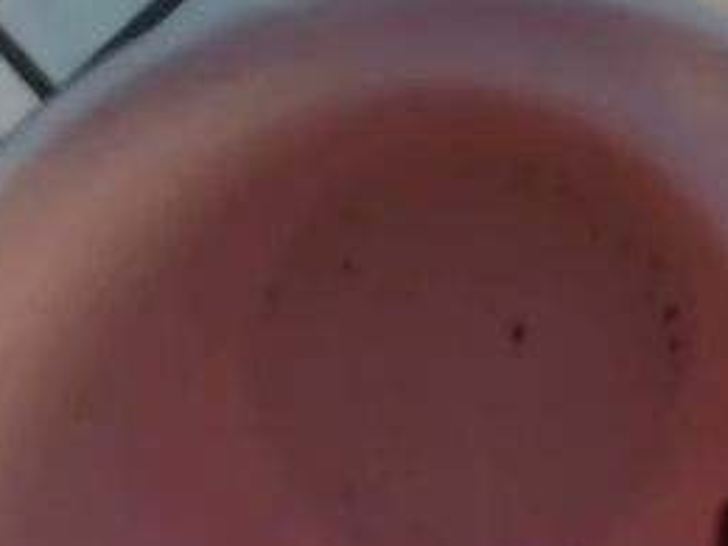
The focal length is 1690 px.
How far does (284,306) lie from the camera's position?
188 millimetres

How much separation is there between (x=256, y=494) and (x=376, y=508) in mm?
14

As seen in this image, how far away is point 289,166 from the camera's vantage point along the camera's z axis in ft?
0.592

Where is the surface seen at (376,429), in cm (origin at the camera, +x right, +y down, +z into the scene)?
(0.1, 1.7, 19.0)

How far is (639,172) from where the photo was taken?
7.22 inches

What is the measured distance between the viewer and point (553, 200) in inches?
7.31

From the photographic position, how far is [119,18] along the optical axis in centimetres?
19.0

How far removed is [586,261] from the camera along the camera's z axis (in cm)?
18.7

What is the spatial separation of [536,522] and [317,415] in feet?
0.088

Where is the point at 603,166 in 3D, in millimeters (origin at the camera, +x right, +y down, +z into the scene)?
(26, -12, 184)

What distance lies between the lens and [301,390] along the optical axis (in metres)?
0.190

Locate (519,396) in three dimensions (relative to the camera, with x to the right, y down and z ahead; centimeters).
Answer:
(1.7, 1.4, 18.9)

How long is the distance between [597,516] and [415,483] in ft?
0.067

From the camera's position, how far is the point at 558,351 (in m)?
0.188

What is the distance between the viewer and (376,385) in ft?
0.623
